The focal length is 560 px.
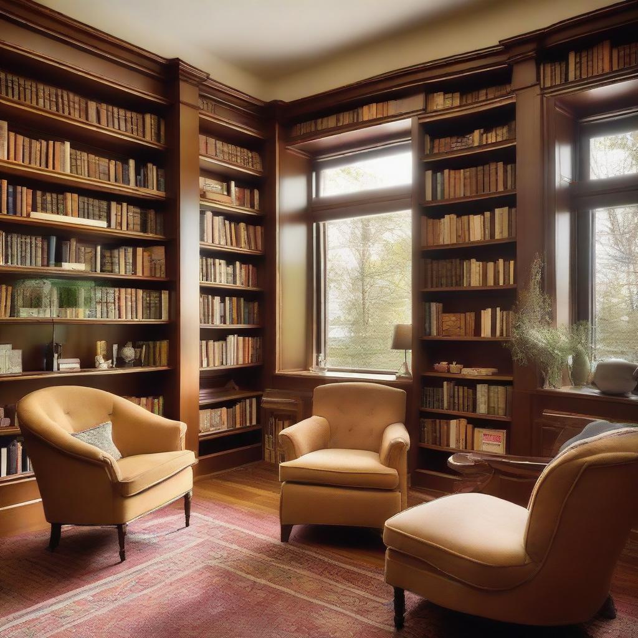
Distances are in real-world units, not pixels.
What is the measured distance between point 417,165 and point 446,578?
10.4 feet

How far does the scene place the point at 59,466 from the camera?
3082 millimetres

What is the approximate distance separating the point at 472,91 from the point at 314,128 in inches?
57.0

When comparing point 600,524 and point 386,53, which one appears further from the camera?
point 386,53

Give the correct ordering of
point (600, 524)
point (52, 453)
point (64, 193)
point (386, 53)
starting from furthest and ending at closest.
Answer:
1. point (386, 53)
2. point (64, 193)
3. point (52, 453)
4. point (600, 524)

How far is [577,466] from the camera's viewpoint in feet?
6.54

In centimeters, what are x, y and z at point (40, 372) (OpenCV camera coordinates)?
(-184, 36, 370)

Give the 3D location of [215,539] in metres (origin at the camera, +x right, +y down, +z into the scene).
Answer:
(-0.62, 1.33, 3.38)

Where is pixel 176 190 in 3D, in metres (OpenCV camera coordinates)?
(-1.12, -1.01, 4.39)

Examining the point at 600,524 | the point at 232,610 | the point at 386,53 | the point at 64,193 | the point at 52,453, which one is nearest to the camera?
the point at 600,524

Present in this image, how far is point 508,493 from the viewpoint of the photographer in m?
2.87

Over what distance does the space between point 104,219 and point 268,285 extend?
162cm

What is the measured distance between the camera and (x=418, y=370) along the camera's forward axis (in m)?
4.39

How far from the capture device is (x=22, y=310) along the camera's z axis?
3660mm

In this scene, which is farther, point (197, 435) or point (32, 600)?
point (197, 435)

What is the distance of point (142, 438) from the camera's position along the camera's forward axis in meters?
3.70

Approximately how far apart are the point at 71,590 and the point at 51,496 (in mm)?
600

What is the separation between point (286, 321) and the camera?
527 centimetres

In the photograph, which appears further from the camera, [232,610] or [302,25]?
[302,25]

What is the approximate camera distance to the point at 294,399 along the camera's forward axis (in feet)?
16.4

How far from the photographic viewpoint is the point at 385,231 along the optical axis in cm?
504

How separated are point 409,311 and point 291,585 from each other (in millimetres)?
2667

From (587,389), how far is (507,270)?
100 cm
